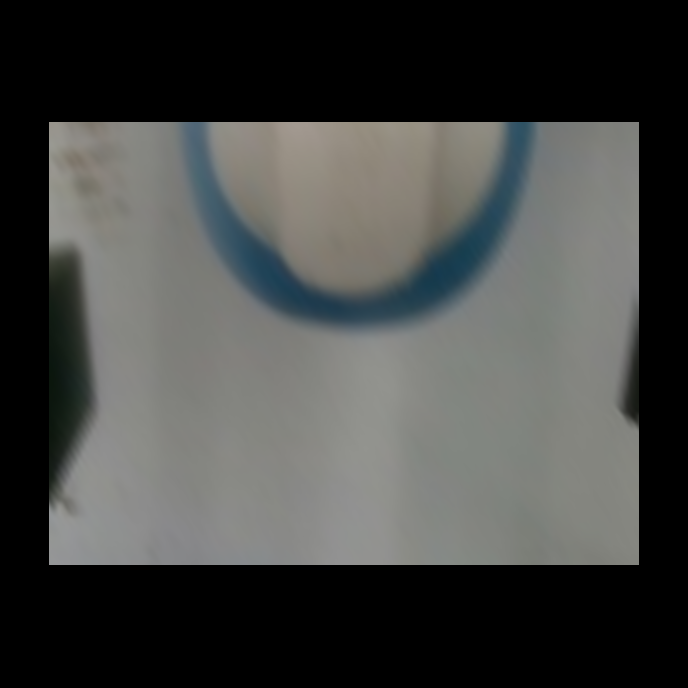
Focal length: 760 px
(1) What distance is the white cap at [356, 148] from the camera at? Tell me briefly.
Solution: About 7.5 cm.
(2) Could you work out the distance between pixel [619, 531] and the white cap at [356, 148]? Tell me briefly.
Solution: It comes to 28.6 cm.
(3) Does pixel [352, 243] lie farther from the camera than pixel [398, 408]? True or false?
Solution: false
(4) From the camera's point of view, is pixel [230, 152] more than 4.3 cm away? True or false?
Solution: true
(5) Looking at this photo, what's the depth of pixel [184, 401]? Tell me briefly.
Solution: It's about 31.2 cm away.
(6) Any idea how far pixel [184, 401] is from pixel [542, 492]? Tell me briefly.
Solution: That's roughly 14.9 cm.
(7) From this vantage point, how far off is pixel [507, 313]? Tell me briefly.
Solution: Approximately 30.2 cm.
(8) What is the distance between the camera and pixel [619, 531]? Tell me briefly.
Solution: That's 32.2 cm.
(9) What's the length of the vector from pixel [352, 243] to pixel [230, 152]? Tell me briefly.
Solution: 1.7 cm
